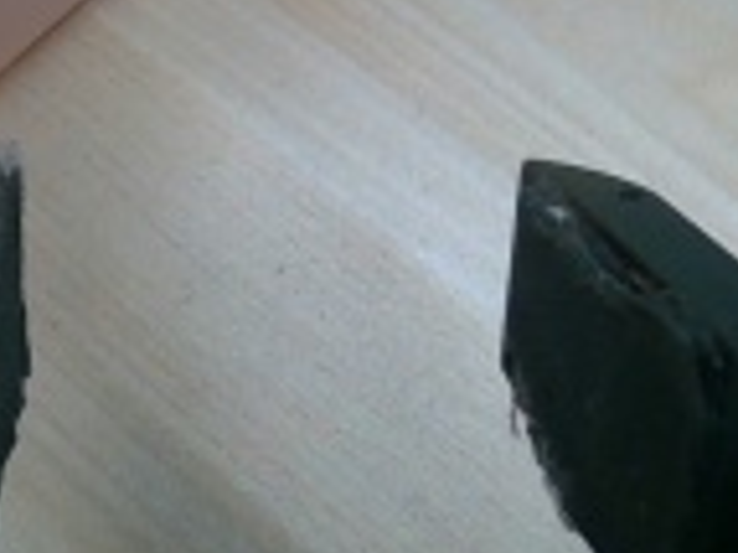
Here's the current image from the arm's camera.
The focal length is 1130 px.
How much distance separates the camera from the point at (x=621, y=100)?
17.8 cm

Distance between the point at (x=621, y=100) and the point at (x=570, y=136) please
1.1 cm

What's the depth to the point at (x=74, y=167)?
15.5 cm

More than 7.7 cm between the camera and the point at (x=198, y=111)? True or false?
true

